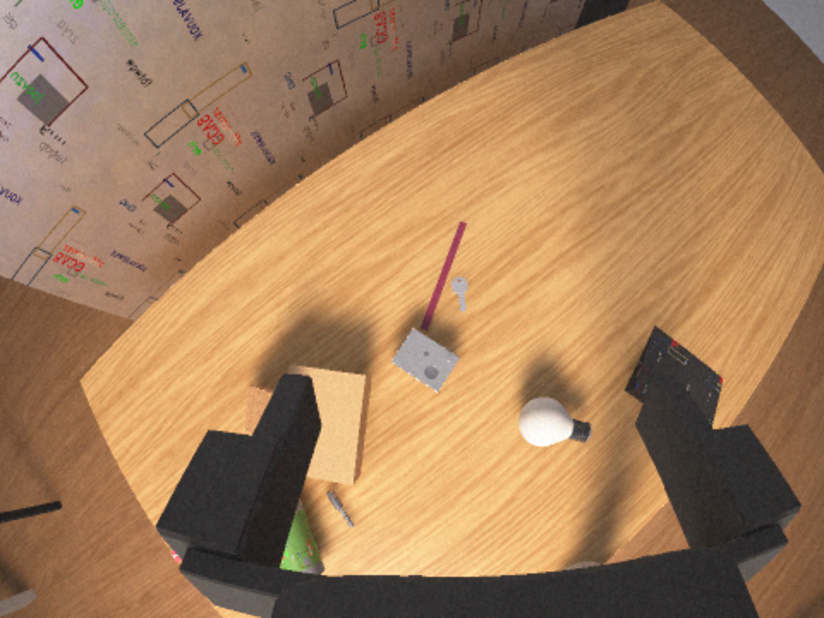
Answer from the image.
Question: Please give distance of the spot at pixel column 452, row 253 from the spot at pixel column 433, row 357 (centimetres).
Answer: 14.0 cm

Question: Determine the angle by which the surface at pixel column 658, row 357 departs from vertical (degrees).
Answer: 76 degrees

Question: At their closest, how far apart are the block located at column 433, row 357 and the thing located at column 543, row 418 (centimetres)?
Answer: 9.5 cm

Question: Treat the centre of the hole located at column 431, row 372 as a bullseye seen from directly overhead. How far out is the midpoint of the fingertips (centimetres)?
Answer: 2.9 cm

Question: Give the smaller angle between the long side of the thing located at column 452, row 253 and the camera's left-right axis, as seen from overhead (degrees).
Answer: 69 degrees

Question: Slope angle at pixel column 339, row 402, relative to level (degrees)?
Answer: 0 degrees

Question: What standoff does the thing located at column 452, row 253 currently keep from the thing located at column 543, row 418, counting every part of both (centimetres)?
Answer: 14.9 cm

